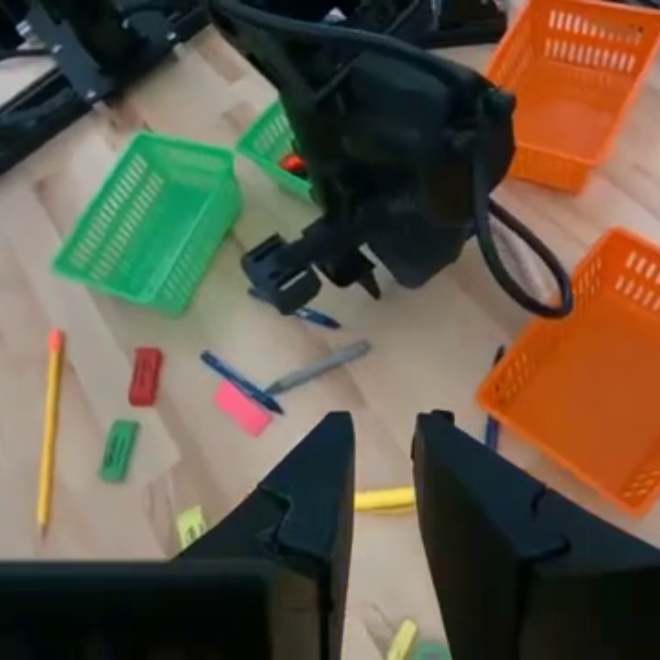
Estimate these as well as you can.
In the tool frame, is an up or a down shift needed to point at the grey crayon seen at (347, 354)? down
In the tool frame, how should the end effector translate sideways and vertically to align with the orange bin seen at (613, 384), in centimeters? right 17.8, down 11.6
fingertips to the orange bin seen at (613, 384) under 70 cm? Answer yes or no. yes
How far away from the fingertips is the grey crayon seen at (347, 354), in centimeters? 35.0
